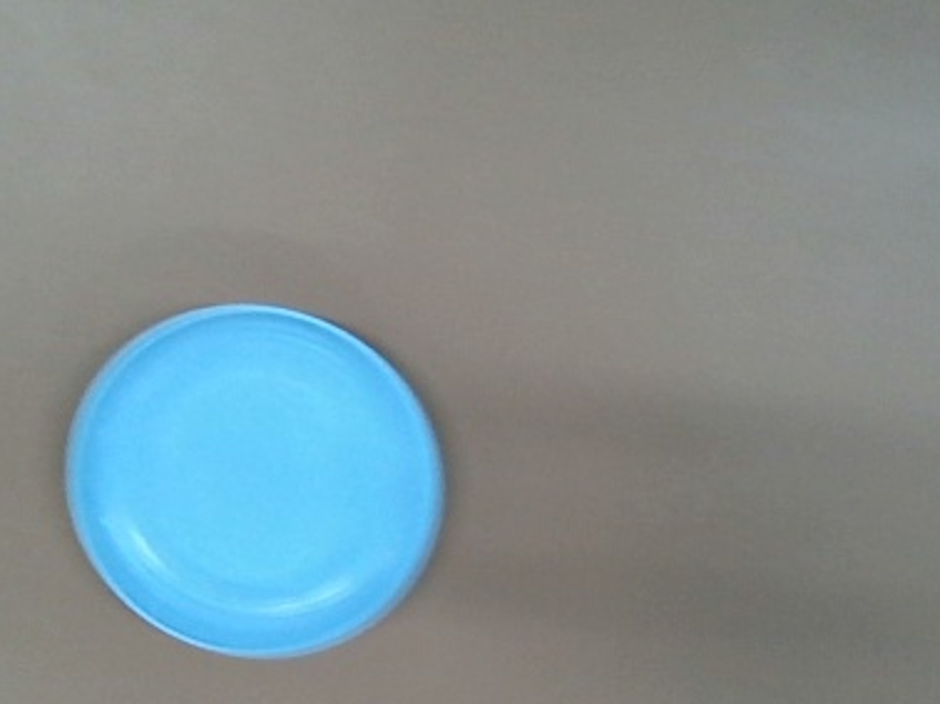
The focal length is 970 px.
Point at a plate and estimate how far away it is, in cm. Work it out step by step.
Pixel: (252, 458)
Endpoints: (76, 421), (433, 540)
Span in pixels = sqrt((433 - 76)^2 + (540 - 421)^2) = 376 px
Real span ≈ 20.2 cm
Depth = focal length * real span / span in pixels = 970 * 20.2 / 376 = 52.1 cm
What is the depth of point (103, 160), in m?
0.49
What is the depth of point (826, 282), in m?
0.51
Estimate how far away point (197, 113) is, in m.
0.48
